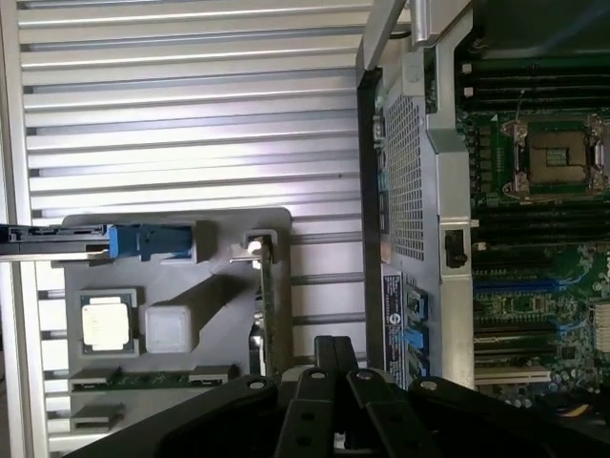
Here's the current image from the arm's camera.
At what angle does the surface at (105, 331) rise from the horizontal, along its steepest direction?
2 deg.
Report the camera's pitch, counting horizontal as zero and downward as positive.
89 deg.
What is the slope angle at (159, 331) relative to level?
1 deg.
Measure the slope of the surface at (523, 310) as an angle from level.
1 deg.
